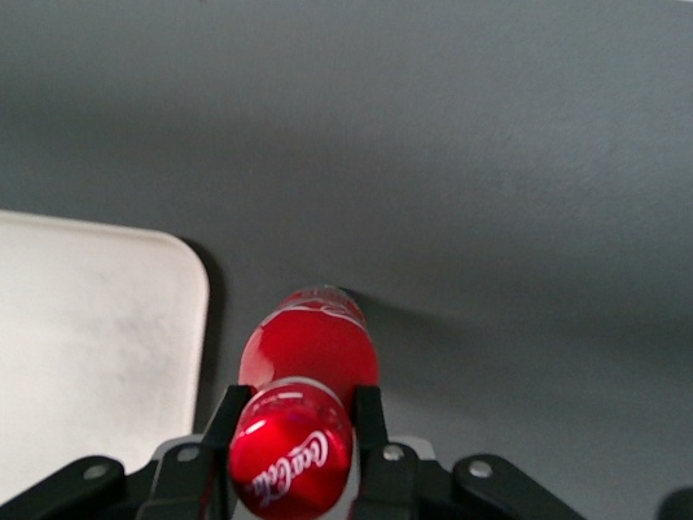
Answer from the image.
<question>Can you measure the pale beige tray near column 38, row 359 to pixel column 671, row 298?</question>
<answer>0.381 m.</answer>
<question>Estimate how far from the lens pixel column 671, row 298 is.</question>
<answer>0.298 m.</answer>
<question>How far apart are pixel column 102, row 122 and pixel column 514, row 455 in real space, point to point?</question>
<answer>0.317 m.</answer>
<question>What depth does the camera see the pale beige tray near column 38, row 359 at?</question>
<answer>0.298 m.</answer>
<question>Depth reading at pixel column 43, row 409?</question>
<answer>0.299 m.</answer>
